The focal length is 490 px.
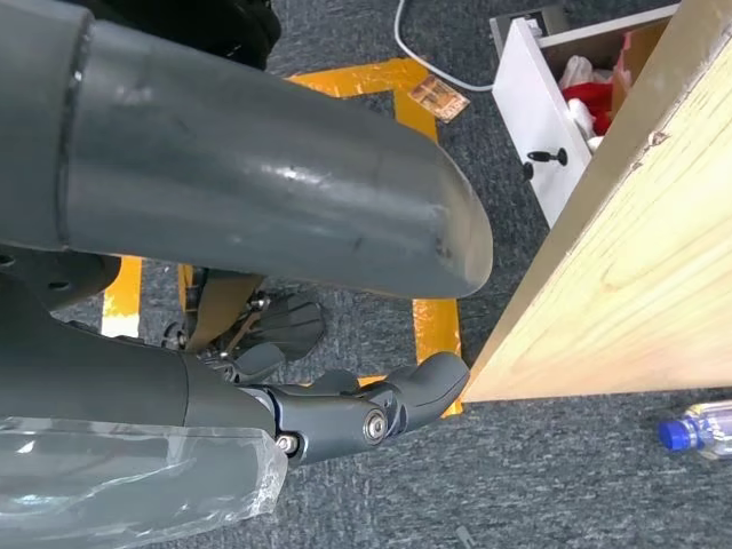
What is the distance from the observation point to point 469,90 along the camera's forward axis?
746 mm

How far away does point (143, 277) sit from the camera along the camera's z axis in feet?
2.293

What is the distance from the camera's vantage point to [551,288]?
19.0cm

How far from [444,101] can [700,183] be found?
2.197 ft

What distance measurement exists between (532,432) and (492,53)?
0.553 m

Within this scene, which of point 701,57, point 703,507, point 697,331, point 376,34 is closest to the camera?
point 701,57

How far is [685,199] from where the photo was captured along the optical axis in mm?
127

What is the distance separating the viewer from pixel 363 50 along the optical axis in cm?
79.4

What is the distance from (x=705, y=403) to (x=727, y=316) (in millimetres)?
410

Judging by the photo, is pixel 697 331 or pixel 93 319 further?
pixel 93 319

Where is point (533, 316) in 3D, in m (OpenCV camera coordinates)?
(0.076, 0.019, 0.230)

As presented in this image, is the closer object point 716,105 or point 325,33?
point 716,105

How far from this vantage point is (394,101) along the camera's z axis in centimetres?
75.4

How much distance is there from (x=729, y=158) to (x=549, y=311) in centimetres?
11.9

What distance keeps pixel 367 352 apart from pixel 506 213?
10.38 inches

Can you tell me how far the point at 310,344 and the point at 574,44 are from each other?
49.7cm

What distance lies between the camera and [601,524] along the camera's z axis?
546 mm

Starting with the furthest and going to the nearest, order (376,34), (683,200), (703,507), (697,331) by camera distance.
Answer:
(376,34), (703,507), (697,331), (683,200)

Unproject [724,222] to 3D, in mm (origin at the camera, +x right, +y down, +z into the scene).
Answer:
(99, -14, 142)

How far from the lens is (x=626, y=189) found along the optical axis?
0.121 meters

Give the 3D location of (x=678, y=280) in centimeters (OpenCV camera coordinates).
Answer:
(11.5, 0.2, 18.9)

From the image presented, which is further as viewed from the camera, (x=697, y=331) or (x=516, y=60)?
(x=516, y=60)

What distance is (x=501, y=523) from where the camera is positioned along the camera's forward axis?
0.555m
